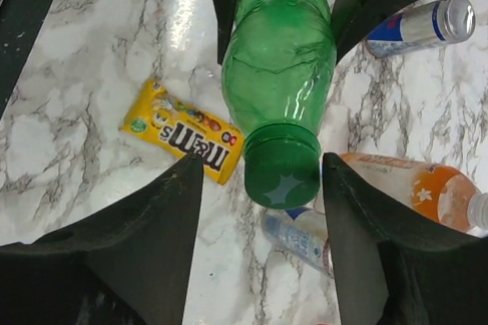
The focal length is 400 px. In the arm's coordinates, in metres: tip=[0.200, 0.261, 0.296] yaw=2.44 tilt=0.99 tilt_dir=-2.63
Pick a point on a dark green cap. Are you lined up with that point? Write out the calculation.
Dark green cap: at (282, 151)
Spot straight below the gripper: (261, 163)
Error right in the image: about 0.007 m
Error up in the image: about 0.004 m
Image right, in the arm's axes = (cos(yaw), sin(yaw)) = (cos(2.44), sin(2.44)) = (-0.764, 0.645)
Image up, in the arm's axes = (-sin(yaw), cos(yaw)) = (-0.645, -0.764)
Move = error right * image right + error up * image up = 0.007 * (-0.764, 0.645) + 0.004 * (-0.645, -0.764) = (-0.008, 0.001) m
Target = tip + move = (0.200, 0.261) + (-0.008, 0.001) = (0.192, 0.262) m
Distance to move = sqrt((-0.008)^2 + 0.001^2) = 0.008 m
Lined up (within 0.02 m)? 0.008 < 0.02, so yes
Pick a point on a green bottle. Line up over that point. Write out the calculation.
Green bottle: at (282, 54)
Spot straight below the gripper: (261, 163)
Error right in the image: about 0.022 m
Error up in the image: about 0.046 m
Image right, in the arm's axes = (cos(yaw), sin(yaw)) = (cos(2.44), sin(2.44)) = (-0.764, 0.645)
Image up, in the arm's axes = (-sin(yaw), cos(yaw)) = (-0.645, -0.764)
Move = error right * image right + error up * image up = 0.022 * (-0.764, 0.645) + 0.046 * (-0.645, -0.764) = (-0.046, -0.021) m
Target = tip + move = (0.200, 0.261) + (-0.046, -0.021) = (0.154, 0.240) m
Distance to move = sqrt((-0.046)^2 + (-0.021)^2) = 0.051 m
Lined up before moving (within 0.02 m)? 0.051 >= 0.02, so no
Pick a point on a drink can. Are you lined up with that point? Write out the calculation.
Drink can: at (440, 23)
Spot straight below the gripper: (261, 163)
Error right in the image: about 0.291 m
Error up in the image: about 0.122 m
Image right, in the arm's axes = (cos(yaw), sin(yaw)) = (cos(2.44), sin(2.44)) = (-0.764, 0.645)
Image up, in the arm's axes = (-sin(yaw), cos(yaw)) = (-0.645, -0.764)
Move = error right * image right + error up * image up = 0.291 * (-0.764, 0.645) + 0.122 * (-0.645, -0.764) = (-0.301, 0.094) m
Target = tip + move = (0.200, 0.261) + (-0.301, 0.094) = (-0.101, 0.355) m
Distance to move = sqrt((-0.301)^2 + 0.094^2) = 0.315 m
Lined up (within 0.02 m)? 0.315 >= 0.02, so no
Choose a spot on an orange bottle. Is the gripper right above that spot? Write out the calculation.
Orange bottle: at (436, 190)
Spot straight below the gripper: (261, 163)
Error right in the image: about 0.227 m
Error up in the image: about -0.045 m
Image right, in the arm's axes = (cos(yaw), sin(yaw)) = (cos(2.44), sin(2.44)) = (-0.764, 0.645)
Image up, in the arm's axes = (-sin(yaw), cos(yaw)) = (-0.645, -0.764)
Move = error right * image right + error up * image up = 0.227 * (-0.764, 0.645) + (-0.045) * (-0.645, -0.764) = (-0.144, 0.181) m
Target = tip + move = (0.200, 0.261) + (-0.144, 0.181) = (0.056, 0.442) m
Distance to move = sqrt((-0.144)^2 + 0.181^2) = 0.231 m
Lined up (within 0.02 m)? 0.231 >= 0.02, so no
